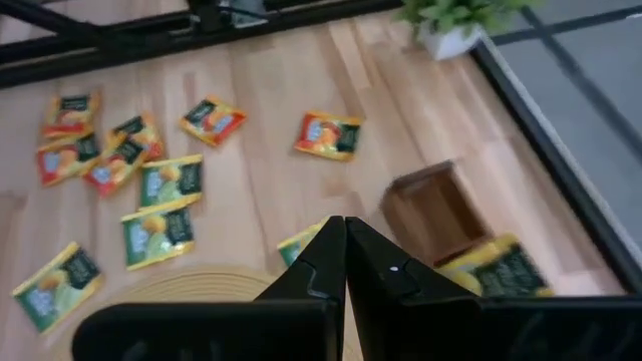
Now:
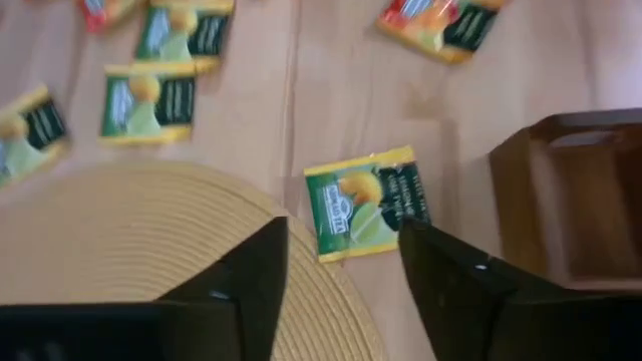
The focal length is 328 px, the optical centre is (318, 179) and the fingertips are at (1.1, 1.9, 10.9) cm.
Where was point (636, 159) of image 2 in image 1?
[449, 188]
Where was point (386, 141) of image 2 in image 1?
[320, 214]
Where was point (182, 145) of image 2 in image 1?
[189, 255]
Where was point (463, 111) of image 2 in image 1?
[358, 185]
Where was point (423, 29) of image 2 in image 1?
[323, 145]
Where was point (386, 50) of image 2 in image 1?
[305, 161]
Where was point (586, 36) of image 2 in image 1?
[408, 129]
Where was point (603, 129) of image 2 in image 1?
[421, 179]
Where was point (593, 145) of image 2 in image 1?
[424, 187]
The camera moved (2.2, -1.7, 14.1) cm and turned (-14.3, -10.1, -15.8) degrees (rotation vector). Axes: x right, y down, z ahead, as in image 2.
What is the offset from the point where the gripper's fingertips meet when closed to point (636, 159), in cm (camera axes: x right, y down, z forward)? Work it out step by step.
Match in image 1: (449, 188)
Lens distortion: small
With the camera's turn undone = (449, 188) rotated by (14.3, 10.1, 15.8) degrees = (527, 151)
Disparity in x = 527 − 636 = -109 px
Pixels from centre = 527 − 318 = 209 px
Depth = (focal length × move right − pixels from centre × move ahead) ÷ disparity = (328 × 2.2 − 209 × 14.1) ÷ (-109) = (721.6 − 2946.9) ÷ (-109) = -2225.3 ÷ (-109) = 20.4 cm
Right of the camera ≈ 20.1 cm
Down from the camera ≈ -1.3 cm
Offset = (right, down, depth) − fingertips = (20.1, -1.3, 20.4) − (1.1, 1.9, 10.9) = (19.0, -3.2, 9.5) cm
Between the fingers? no
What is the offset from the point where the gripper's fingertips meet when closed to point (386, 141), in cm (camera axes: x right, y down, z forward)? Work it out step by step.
Match in image 1: (320, 214)
Lens distortion: small
With the camera's turn undone = (320, 214) rotated by (14.3, 10.1, 15.8) degrees = (380, 140)
Disparity in x = 380 − 386 = -6 px, too small to triangulate
Estimated depth ≈ 23.2 cm
Right of the camera = (x − centre x) × depth ÷ focal length = (386 − 318) × 23.2 ÷ 328 = 4.8 cm
Down from the camera = (y − centre y) × depth ÷ focal length = (141 − 179) × 23.2 ÷ 328 = -2.7 cm
Offset = (right, down, depth) − fingertips = (4.8, -2.7, 23.2) − (1.1, 1.9, 10.9) = (3.7, -4.6, 12.3) cm
Between the fingers? no
